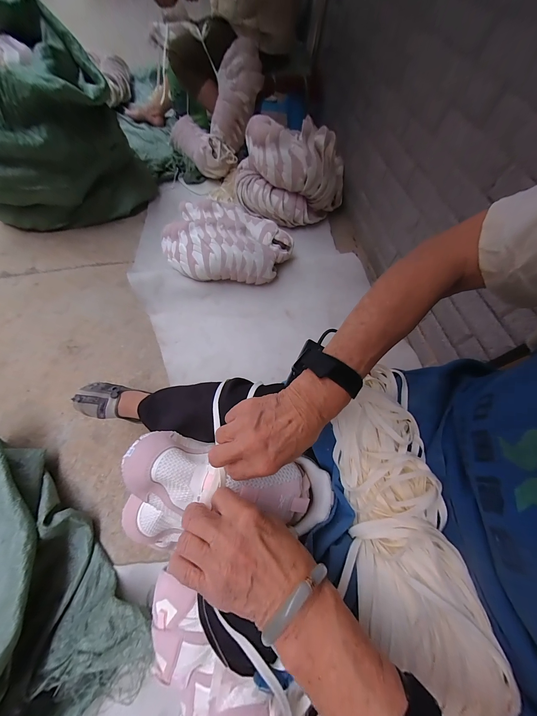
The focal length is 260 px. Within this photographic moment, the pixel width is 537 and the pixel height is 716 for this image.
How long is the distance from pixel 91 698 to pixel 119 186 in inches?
59.61

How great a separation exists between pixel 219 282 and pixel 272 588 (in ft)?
2.829

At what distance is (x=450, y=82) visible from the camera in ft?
1.910

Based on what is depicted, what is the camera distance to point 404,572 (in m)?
0.260

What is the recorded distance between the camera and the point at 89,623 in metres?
0.476

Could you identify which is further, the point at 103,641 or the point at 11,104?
the point at 11,104

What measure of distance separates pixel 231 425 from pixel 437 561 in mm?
257

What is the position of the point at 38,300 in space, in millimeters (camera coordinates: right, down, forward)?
(-792, -198, 883)

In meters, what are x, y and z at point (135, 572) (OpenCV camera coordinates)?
(-0.293, 0.471, 0.564)

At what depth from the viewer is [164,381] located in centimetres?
76.0

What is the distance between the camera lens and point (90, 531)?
579mm

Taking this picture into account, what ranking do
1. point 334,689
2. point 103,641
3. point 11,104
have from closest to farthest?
point 334,689
point 103,641
point 11,104

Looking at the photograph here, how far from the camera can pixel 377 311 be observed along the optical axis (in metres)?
0.255

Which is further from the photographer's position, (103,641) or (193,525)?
(103,641)

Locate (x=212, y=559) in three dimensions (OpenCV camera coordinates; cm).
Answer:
(-4.3, 15.5, 19.8)

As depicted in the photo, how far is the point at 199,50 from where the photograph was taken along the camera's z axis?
1065 millimetres

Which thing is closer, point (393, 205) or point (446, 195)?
point (446, 195)

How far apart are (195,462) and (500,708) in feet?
1.151

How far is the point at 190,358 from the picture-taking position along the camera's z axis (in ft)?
2.626

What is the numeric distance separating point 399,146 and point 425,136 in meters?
0.105

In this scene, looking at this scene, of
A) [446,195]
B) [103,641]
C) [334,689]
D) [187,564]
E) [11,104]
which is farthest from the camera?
[11,104]

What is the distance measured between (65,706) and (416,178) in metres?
1.375

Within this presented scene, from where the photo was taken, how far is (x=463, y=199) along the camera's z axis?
0.609 metres
